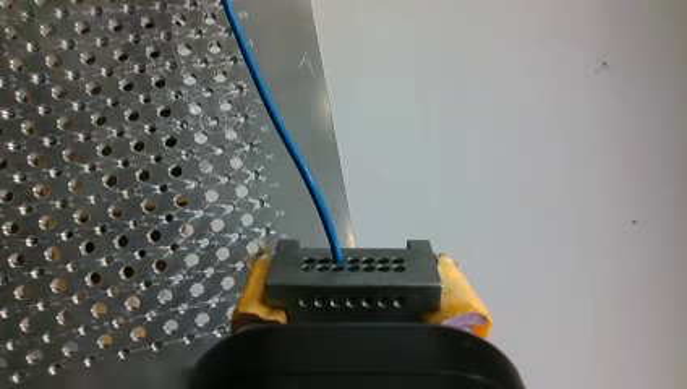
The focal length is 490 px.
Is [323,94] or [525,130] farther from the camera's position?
[525,130]

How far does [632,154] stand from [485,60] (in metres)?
0.16

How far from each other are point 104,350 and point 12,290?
0.213ft

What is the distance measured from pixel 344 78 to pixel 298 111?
0.170 feet

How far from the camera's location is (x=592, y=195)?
42.6cm

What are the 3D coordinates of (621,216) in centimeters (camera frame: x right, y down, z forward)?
(24.3, 0.7, 43.3)

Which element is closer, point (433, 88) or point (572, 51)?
point (433, 88)

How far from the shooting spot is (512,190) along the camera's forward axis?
40.7 centimetres

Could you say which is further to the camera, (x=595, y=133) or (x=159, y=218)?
(x=595, y=133)

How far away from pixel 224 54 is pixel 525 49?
24.9cm

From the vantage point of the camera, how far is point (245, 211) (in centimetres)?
33.1

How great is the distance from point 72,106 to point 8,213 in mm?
75

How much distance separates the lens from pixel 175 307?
12.47 inches

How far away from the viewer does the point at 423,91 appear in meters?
0.39

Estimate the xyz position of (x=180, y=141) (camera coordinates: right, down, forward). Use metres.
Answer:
(-0.109, -0.044, 0.323)

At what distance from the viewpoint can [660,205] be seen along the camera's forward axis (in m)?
0.44

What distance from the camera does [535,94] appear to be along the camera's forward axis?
0.41 meters

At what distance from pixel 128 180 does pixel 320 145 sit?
0.419 ft

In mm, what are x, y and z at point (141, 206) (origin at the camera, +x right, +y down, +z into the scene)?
(-131, -1, 315)

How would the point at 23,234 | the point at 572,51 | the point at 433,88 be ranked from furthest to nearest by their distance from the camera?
the point at 572,51 > the point at 433,88 > the point at 23,234

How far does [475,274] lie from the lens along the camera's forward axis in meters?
0.40

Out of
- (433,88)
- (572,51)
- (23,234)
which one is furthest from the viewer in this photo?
(572,51)

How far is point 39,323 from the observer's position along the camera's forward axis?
0.976 feet
